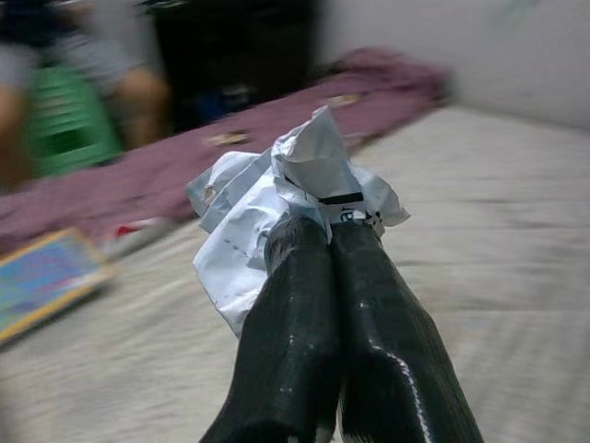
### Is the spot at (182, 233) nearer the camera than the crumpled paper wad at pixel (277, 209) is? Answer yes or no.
no

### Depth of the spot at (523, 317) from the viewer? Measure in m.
0.501

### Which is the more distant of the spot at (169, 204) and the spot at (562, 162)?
spot at (562, 162)

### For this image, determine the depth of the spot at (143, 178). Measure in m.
0.838

